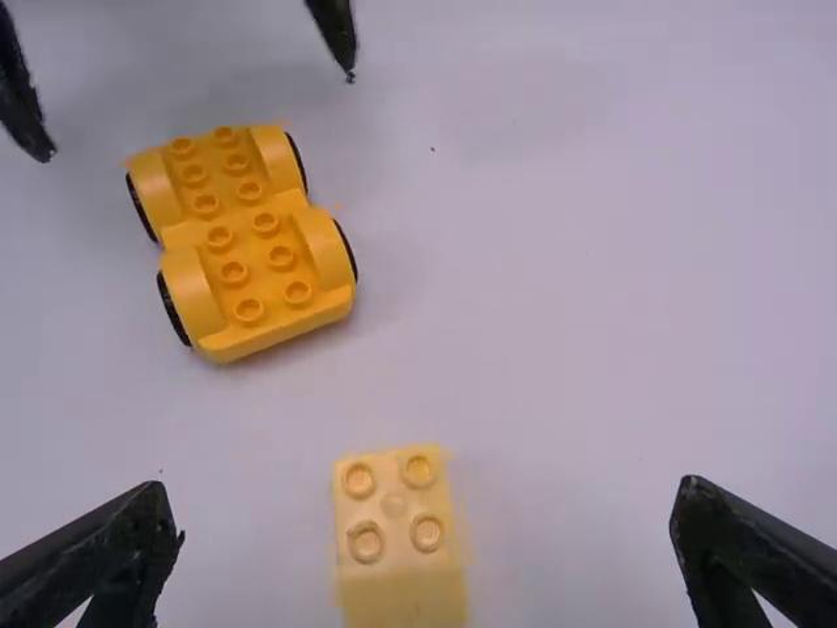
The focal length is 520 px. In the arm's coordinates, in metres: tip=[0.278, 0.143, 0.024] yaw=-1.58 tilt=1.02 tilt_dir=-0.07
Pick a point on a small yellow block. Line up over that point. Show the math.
Small yellow block: at (399, 551)
Spot straight below the gripper: (409, 542)
Error right in the picture ≈ -0.002 m
Error up in the picture ≈ -0.002 m
Picture right, in the arm's axes = (cos(yaw), sin(yaw)) = (cos(-1.58), sin(-1.58)) = (-0.009, -1.000)
Picture up, in the arm's axes = (-sin(yaw), cos(yaw)) = (1.000, -0.009)
Move = error right × picture right + error up × picture up = -0.002 × (-0.009, -1.000) + (-0.002) × (1.000, -0.009) = (-0.002, 0.002) m
New position = tip + move = (0.278, 0.143) + (-0.002, 0.002) = (0.276, 0.145) m
Distance to move = √((-0.002)² + 0.002²) = 0.003 m
Lined up before moving (within 0.02 m)? 0.003 < 0.02, so yes
